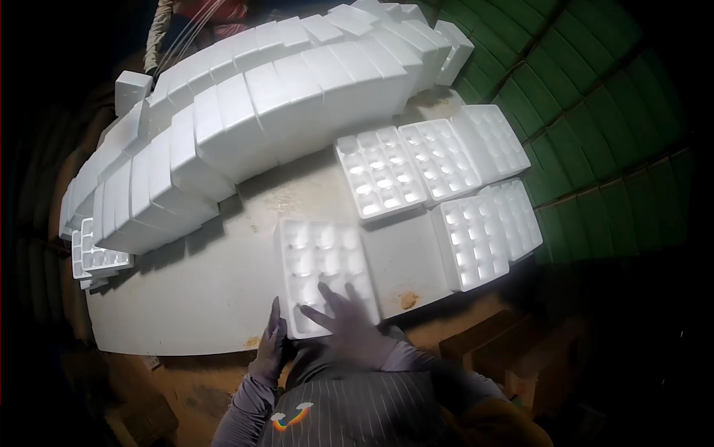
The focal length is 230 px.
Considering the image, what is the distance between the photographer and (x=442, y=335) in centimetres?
133.7

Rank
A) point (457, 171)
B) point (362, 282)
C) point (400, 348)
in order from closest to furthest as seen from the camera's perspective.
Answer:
point (400, 348), point (362, 282), point (457, 171)

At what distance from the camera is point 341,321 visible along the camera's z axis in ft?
1.248

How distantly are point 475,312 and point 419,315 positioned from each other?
1.638 feet

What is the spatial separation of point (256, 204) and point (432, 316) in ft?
4.250

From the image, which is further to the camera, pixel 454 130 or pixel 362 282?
pixel 454 130

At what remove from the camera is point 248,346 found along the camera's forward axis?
0.507 meters

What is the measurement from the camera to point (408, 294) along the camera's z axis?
561mm

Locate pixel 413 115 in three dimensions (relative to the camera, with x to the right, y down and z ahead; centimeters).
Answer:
(18.6, -39.4, 70.1)

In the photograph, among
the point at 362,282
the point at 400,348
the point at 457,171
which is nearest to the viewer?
the point at 400,348

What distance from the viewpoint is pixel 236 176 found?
54.4 centimetres

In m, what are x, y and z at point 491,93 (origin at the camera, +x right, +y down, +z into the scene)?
(0.481, -0.499, 0.618)

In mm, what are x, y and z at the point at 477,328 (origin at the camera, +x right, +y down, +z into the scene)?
(793, 661, 1287)

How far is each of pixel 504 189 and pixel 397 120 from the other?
0.409 metres

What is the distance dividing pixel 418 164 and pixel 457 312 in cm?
126.1

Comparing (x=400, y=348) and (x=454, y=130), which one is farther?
(x=454, y=130)

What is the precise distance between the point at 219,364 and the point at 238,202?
109.1cm

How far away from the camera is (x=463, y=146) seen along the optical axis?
609mm

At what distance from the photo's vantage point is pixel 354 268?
476 millimetres

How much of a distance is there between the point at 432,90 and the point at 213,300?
1.033 m

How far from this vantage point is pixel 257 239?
0.573 m

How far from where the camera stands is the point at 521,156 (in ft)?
1.829

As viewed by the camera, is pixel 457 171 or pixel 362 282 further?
pixel 457 171
